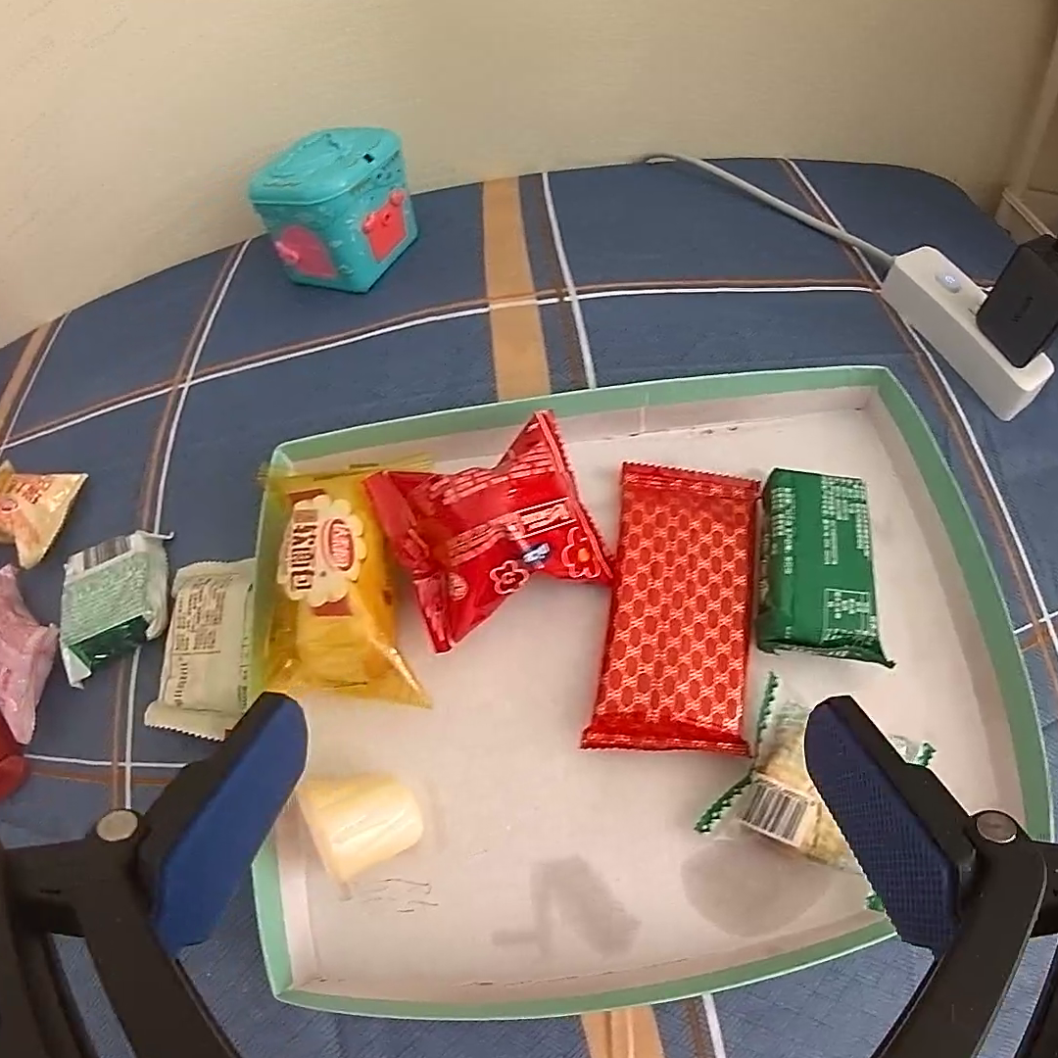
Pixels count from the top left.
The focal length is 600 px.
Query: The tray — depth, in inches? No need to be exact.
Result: From the viewpoint of this photo, the tray is 7 inches away.
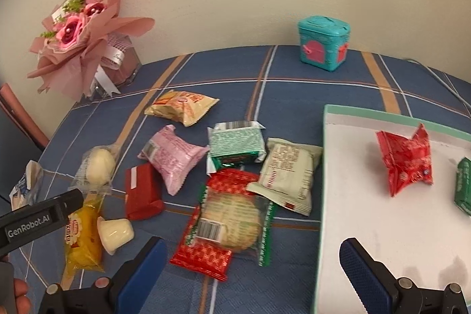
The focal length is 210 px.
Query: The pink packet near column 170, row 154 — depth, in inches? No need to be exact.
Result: From the viewpoint of this photo, the pink packet near column 170, row 154 is 8 inches away.
